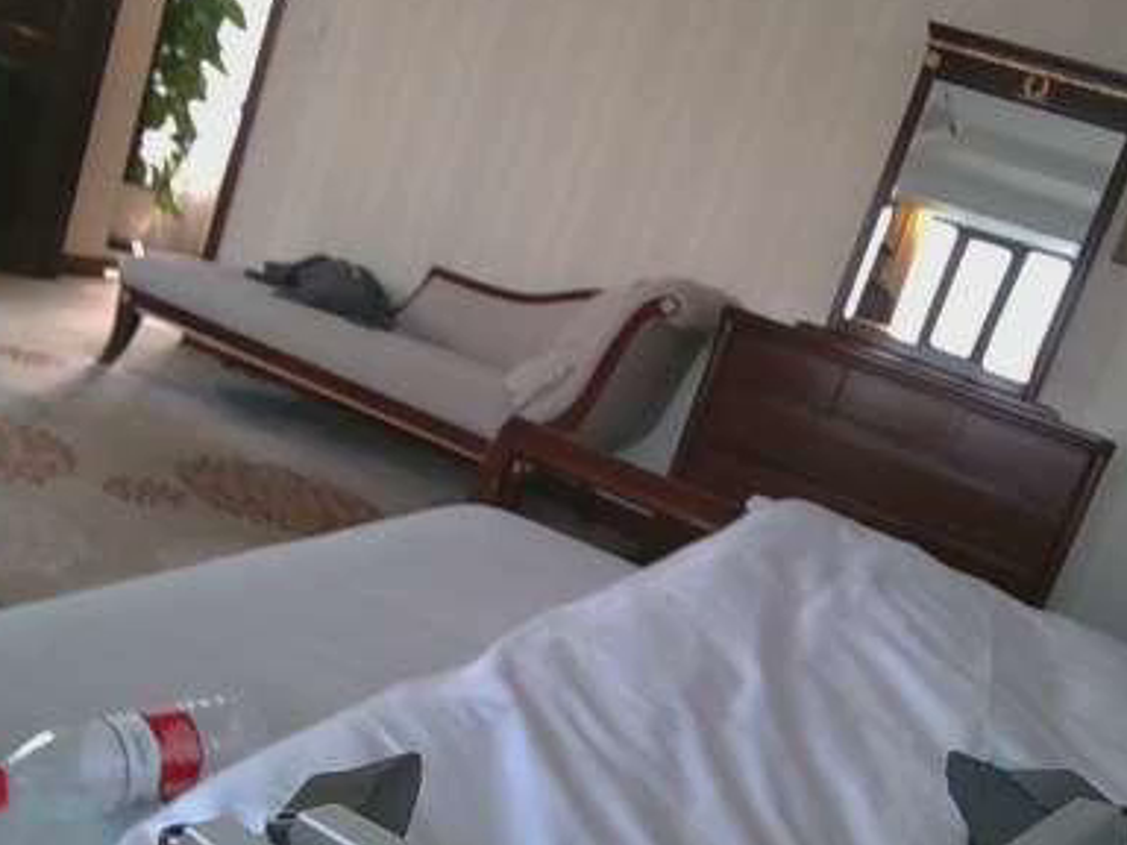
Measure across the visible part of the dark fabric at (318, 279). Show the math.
True span ≈ 45.6 cm
Edges: (268, 261), (389, 305)
Apparent span = √((389 - 268)² + (305 - 261)²) = 129 px
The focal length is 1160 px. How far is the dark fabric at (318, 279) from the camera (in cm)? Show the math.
Distance from the camera = focal length · true span / apparent span = 1160 · 45.6 / 129 = 410.0 cm
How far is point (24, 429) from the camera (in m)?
2.86
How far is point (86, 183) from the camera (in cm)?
476.6
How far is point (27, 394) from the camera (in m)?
3.15
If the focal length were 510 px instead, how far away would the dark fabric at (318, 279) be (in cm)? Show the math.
Distance from the camera = focal length · true span / apparent span = 510 · 45.6 / 129 = 180.3 cm
